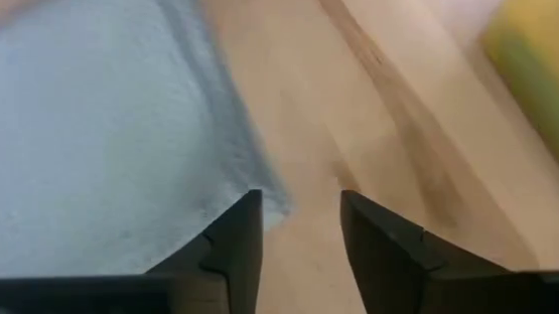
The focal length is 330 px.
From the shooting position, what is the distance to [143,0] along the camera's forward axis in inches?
7.95

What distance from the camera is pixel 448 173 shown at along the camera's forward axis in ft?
0.555

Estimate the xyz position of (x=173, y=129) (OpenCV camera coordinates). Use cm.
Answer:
(-5.8, -1.5, 18.0)

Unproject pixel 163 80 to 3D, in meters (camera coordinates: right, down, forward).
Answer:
(-0.067, -0.045, 0.188)

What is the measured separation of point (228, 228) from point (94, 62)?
169mm

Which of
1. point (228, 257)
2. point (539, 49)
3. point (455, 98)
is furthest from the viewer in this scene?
point (455, 98)

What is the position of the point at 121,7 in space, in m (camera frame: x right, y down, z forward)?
(-0.099, -0.094, 0.201)

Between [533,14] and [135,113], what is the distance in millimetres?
206

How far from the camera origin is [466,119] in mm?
176

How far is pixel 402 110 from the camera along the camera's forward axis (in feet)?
0.586

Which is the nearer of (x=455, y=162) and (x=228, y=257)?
(x=228, y=257)

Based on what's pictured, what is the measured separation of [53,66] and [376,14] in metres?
0.195

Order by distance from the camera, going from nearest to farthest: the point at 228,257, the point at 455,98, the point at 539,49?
1. the point at 228,257
2. the point at 539,49
3. the point at 455,98

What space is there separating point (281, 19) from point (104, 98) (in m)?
0.113

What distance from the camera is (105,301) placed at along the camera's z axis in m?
0.034

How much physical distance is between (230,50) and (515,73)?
0.156 metres

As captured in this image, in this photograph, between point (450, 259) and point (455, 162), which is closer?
point (450, 259)

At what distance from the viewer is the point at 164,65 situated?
0.190 meters

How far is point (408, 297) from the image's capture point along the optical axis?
67mm

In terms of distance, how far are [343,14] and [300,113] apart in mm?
69

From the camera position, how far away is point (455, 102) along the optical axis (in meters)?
0.179

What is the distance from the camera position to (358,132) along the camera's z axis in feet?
0.578

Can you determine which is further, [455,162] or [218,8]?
[218,8]
